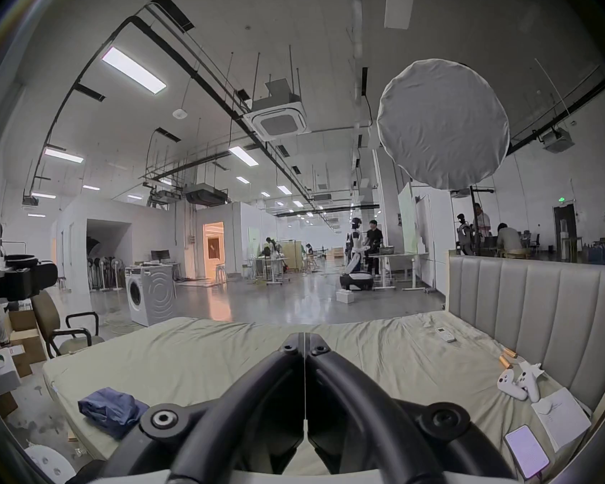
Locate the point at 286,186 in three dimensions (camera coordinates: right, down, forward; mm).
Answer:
(-658, -2292, 8263)

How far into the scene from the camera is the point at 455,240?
2.187m

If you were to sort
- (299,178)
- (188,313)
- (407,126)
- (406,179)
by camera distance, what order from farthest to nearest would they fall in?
(299,178), (406,179), (188,313), (407,126)

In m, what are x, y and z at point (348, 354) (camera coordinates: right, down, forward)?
(0.190, 0.469, 0.752)

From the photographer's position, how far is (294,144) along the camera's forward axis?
733.3 cm

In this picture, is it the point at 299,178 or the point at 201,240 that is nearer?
the point at 201,240

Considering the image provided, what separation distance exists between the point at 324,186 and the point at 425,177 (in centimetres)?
738.7

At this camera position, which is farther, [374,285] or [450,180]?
[374,285]

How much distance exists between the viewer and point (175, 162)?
6.768 metres

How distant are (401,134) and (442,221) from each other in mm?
2167

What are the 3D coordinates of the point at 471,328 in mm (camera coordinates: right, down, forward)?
(813, 408, 694)

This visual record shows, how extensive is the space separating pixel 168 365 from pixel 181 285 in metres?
6.542

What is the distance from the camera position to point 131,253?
5.349m

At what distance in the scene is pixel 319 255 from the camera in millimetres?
7700

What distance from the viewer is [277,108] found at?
2.899m

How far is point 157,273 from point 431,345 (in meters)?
3.085

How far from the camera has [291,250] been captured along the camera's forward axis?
773.5 centimetres

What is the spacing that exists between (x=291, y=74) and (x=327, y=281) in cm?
554.9

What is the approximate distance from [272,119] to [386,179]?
13.249ft

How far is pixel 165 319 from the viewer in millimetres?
2374

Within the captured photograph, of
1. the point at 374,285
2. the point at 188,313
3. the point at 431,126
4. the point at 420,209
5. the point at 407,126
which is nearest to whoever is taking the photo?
the point at 431,126

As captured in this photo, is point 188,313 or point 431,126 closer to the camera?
point 431,126

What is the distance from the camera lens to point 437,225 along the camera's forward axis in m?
2.821
